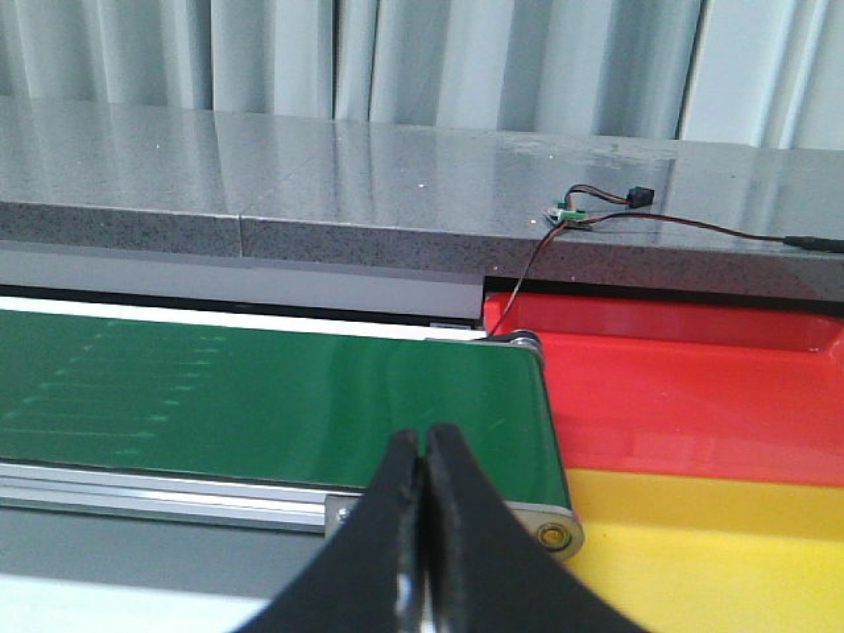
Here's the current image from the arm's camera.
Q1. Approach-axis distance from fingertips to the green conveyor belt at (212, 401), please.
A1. 213 mm.

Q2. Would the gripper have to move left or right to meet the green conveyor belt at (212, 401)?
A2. Left.

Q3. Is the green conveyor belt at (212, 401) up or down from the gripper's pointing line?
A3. Down.

